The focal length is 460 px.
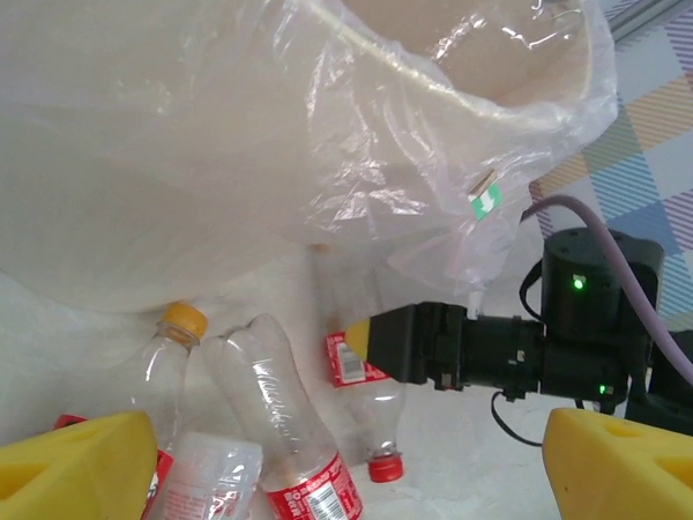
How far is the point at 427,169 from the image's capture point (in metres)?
0.125

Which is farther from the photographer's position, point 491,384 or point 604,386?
point 491,384

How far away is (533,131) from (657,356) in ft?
0.747

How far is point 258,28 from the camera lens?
0.091m

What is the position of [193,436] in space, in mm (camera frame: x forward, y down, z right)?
(279, 109, -95)

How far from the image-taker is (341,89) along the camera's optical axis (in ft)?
0.338

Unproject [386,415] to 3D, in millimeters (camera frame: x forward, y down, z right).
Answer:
(436, 150, 38)

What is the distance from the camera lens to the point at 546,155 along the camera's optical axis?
0.488 ft

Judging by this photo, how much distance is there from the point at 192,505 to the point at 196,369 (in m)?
0.104

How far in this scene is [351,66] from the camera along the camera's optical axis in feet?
0.324

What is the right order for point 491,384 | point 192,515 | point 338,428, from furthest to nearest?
point 338,428, point 491,384, point 192,515

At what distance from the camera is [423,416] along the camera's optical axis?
1.551 ft

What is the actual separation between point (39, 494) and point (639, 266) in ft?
0.977

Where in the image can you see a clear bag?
(363, 180)

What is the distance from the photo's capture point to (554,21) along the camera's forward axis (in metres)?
0.209

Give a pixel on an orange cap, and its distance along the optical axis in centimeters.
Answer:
(187, 319), 30.5 centimeters

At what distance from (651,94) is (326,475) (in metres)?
0.784

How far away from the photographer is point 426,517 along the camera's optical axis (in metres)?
0.434

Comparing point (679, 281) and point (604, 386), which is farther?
point (679, 281)
